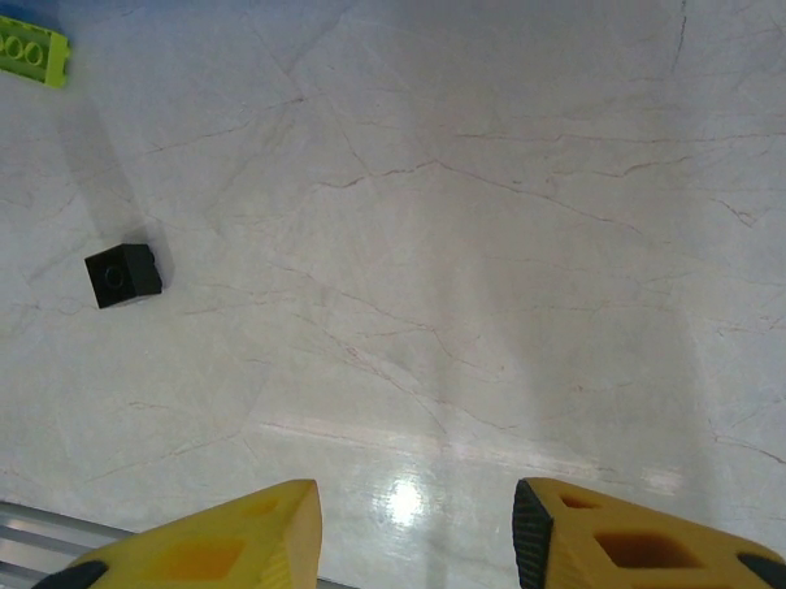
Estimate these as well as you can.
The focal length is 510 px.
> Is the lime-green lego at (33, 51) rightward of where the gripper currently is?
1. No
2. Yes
1
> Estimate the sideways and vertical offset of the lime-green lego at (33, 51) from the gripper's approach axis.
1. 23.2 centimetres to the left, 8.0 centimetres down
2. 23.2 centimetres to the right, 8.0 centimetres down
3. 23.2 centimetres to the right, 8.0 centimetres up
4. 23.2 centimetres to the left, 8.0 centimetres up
4
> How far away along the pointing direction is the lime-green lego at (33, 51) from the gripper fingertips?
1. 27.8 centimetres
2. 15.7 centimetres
1
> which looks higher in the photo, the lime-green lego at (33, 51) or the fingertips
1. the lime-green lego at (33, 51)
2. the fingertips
1
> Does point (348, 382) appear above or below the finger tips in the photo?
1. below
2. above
2
